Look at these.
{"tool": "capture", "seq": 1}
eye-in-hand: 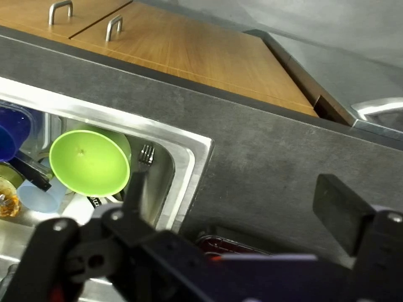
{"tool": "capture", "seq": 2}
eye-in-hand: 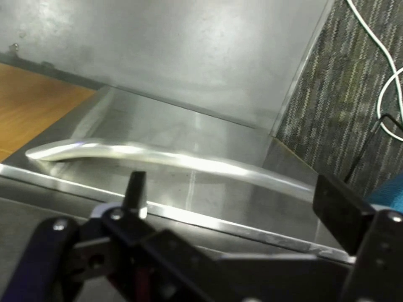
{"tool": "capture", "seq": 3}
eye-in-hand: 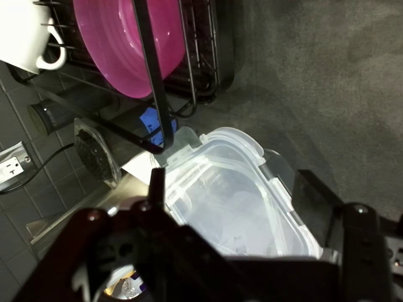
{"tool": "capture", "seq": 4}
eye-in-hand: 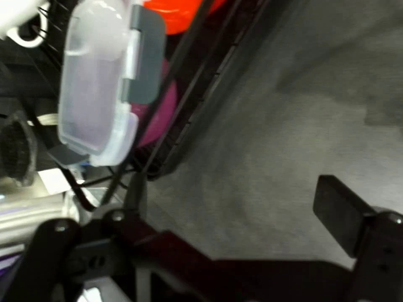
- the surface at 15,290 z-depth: 0.075 meters
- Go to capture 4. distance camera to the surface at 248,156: 0.313 meters
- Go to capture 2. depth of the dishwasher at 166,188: 0.404 meters
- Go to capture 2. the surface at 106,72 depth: 1.071 meters
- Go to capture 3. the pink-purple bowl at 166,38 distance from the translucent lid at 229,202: 0.177 meters
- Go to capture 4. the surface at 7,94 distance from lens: 0.457 meters
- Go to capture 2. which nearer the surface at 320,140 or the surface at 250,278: The surface at 250,278
